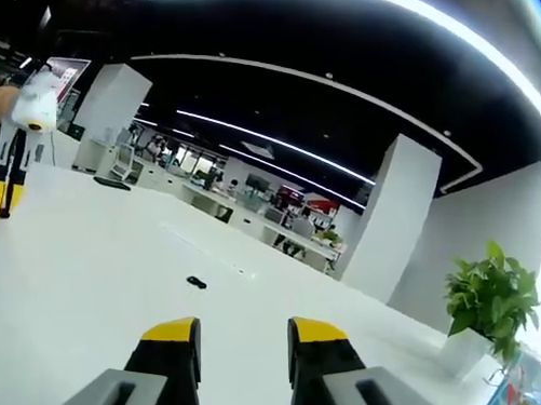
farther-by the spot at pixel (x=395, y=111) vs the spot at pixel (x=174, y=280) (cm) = 181.7
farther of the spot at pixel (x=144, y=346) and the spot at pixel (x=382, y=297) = spot at pixel (x=382, y=297)
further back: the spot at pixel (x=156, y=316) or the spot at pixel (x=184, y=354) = spot at pixel (x=156, y=316)
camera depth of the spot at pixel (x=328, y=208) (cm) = 407.5
